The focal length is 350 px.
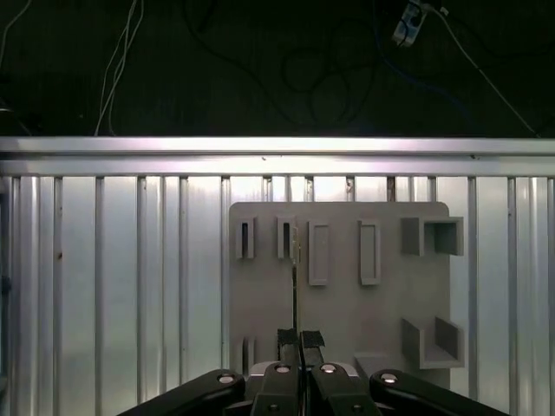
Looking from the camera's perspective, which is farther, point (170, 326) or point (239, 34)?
point (239, 34)

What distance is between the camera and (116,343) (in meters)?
0.323

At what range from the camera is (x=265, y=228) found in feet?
1.051

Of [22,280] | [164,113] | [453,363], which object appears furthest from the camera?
[164,113]

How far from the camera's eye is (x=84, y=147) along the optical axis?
323mm

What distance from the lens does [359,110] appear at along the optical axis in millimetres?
1171

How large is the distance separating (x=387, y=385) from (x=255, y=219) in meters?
0.219

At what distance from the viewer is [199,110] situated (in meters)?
1.155

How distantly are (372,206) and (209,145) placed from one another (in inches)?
6.49

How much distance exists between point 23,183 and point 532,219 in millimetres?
493

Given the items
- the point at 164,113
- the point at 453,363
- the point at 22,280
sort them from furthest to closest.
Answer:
the point at 164,113 → the point at 22,280 → the point at 453,363

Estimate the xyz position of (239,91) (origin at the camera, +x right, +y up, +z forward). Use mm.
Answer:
(-123, 412, 1160)

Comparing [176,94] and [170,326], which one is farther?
[176,94]

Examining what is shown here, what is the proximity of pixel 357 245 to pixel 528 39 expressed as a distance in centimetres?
135.1

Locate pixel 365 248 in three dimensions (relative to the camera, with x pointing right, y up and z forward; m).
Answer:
(0.082, -0.032, 0.313)

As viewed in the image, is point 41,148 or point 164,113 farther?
point 164,113

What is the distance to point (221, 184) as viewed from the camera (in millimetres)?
330

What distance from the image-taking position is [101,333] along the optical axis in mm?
323

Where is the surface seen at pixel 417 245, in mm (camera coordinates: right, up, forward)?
(119, -27, 288)

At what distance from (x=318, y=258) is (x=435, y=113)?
1.078 meters

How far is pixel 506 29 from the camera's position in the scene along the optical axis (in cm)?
119.1

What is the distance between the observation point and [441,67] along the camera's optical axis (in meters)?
1.181

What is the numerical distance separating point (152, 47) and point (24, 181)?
101.2 cm
